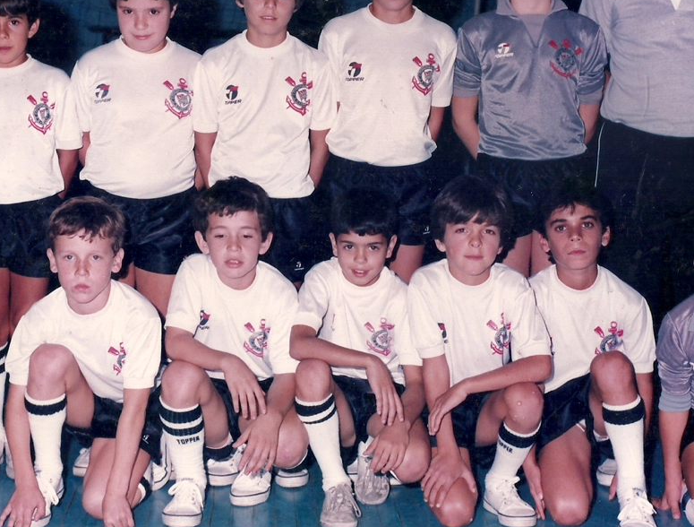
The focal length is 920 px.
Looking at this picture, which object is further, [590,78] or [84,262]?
[590,78]

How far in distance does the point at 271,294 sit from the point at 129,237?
62 cm

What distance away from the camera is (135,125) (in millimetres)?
3248

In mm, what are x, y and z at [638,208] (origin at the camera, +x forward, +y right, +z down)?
(3318, 1039, -199)

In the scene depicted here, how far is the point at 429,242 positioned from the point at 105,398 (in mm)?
1473

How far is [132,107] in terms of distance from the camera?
3.24m

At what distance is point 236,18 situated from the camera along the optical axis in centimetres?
757

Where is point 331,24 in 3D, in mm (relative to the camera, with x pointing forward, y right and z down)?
(3469, -58, -914)

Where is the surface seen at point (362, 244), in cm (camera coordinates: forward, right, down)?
(302, 5, -6)

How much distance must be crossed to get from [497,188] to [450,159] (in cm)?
337

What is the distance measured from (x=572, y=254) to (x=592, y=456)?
27.4 inches

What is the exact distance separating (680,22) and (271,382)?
74.3 inches

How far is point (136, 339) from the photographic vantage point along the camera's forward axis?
2850mm

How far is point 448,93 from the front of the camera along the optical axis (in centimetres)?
350

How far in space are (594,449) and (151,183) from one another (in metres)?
1.82

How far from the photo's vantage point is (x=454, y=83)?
346cm

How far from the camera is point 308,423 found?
2.90 m

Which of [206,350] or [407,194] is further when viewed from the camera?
[407,194]

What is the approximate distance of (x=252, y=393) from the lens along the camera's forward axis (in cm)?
283

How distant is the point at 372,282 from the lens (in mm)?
3111

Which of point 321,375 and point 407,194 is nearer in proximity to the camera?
point 321,375
